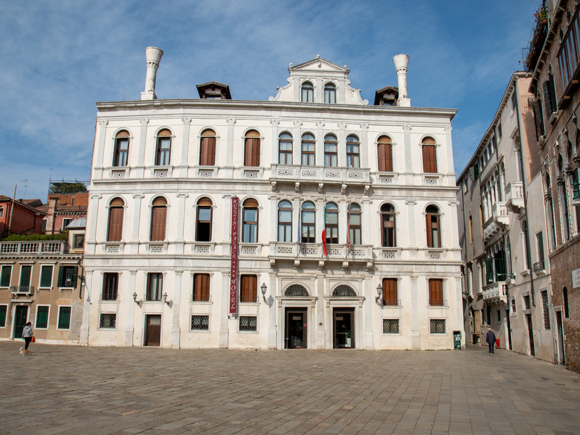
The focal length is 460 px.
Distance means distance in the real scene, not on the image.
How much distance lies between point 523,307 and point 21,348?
86.4 ft

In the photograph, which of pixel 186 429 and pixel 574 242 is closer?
pixel 186 429

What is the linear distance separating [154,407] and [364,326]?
19710mm

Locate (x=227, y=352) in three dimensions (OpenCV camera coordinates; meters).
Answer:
(-3.49, 7.49, 25.47)

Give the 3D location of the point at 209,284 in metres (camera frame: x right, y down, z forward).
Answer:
(-4.95, 4.13, 28.14)

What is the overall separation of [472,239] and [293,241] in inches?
736

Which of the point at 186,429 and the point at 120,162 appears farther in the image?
the point at 120,162

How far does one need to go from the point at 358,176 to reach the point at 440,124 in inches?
275

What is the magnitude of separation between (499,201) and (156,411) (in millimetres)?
28001

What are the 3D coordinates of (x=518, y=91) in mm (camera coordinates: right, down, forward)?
(12885, -7090, 25597)

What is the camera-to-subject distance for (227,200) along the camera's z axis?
2910 cm

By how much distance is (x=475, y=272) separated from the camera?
38.6 metres

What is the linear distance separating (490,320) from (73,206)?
39007mm

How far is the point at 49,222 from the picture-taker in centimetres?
4220

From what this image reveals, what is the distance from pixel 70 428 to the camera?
8.01 m

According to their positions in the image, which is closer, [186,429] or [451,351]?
[186,429]

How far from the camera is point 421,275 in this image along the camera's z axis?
93.9ft

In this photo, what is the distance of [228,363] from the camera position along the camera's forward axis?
19.6m

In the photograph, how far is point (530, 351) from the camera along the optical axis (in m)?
25.4

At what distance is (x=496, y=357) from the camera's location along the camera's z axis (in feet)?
78.4

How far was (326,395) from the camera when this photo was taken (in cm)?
1179

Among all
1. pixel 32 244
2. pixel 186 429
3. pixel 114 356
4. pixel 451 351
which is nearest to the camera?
pixel 186 429

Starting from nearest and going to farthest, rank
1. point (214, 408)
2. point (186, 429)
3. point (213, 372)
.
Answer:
point (186, 429), point (214, 408), point (213, 372)
